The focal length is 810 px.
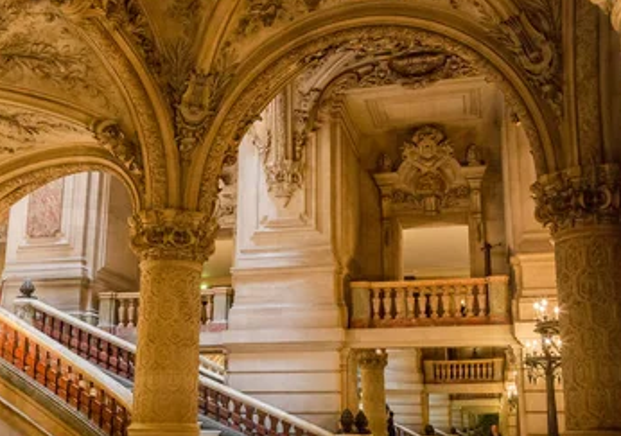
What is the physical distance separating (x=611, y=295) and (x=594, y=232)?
581 millimetres

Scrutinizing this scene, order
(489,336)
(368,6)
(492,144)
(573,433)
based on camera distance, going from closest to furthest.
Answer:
(573,433), (368,6), (489,336), (492,144)

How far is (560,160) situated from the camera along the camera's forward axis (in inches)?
305

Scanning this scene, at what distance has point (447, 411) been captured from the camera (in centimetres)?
2798

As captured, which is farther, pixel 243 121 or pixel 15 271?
pixel 15 271

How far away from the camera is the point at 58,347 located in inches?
457

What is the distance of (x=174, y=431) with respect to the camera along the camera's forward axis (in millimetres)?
8474

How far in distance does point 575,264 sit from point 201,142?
4280 mm

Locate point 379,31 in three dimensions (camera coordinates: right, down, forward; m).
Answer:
(0.77, -2.08, 8.96)

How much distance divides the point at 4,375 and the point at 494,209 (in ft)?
33.7

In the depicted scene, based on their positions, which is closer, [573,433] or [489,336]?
[573,433]

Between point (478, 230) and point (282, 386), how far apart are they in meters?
5.44

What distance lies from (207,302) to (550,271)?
21.3 ft

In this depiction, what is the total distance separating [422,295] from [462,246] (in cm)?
956

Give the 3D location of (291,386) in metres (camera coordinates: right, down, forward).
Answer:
(-0.33, 2.92, 13.97)

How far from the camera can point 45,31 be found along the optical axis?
28.9 ft

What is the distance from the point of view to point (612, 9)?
3684 mm

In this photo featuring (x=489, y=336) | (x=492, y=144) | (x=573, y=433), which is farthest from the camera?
(x=492, y=144)

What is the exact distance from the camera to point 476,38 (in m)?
8.45

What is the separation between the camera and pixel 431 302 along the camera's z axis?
14363mm

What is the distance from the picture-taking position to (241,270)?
582 inches

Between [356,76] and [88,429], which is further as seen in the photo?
[356,76]

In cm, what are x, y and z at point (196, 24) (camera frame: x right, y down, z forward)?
(-127, -216, 894)
